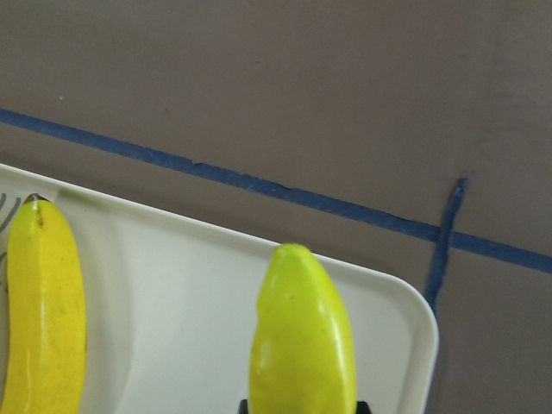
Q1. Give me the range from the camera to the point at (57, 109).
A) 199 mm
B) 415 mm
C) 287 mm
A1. C)

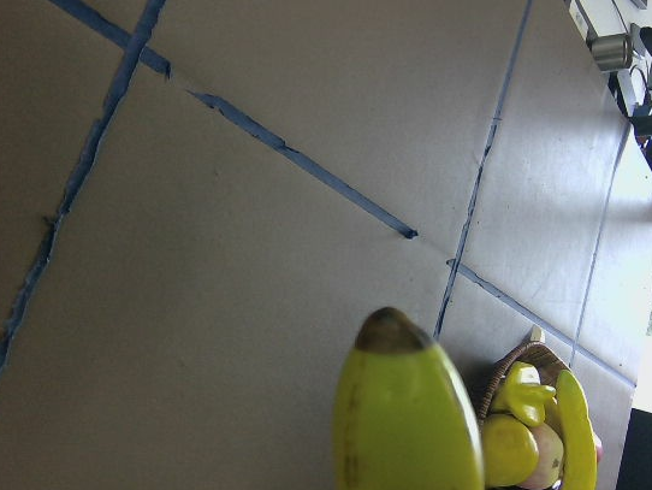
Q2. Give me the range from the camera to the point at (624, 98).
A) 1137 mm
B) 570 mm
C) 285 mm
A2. A)

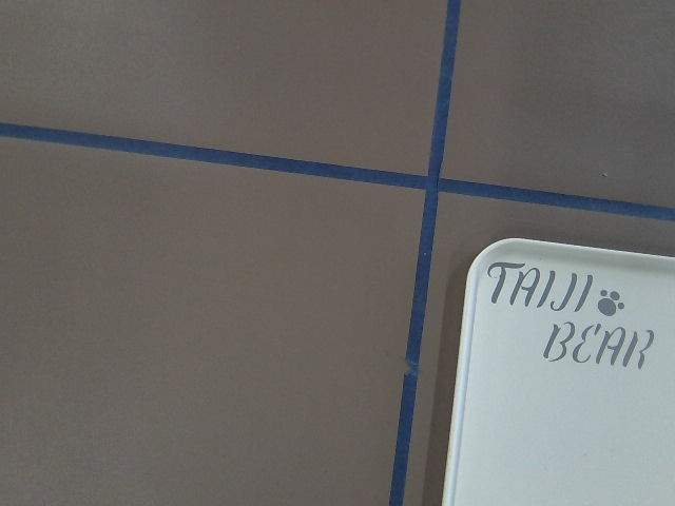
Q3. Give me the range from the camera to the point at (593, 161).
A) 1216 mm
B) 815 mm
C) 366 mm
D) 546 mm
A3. C)

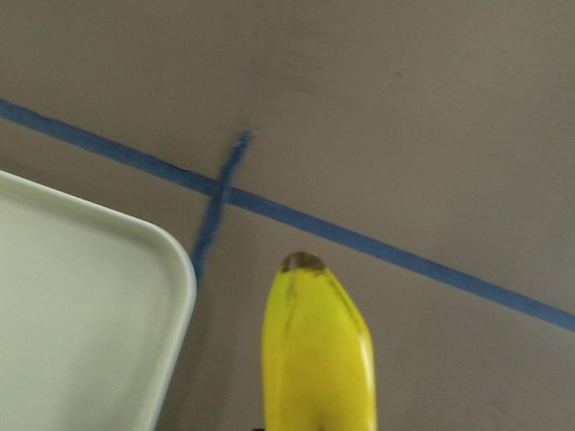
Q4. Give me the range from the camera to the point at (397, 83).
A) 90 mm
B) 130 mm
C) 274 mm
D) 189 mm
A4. C)

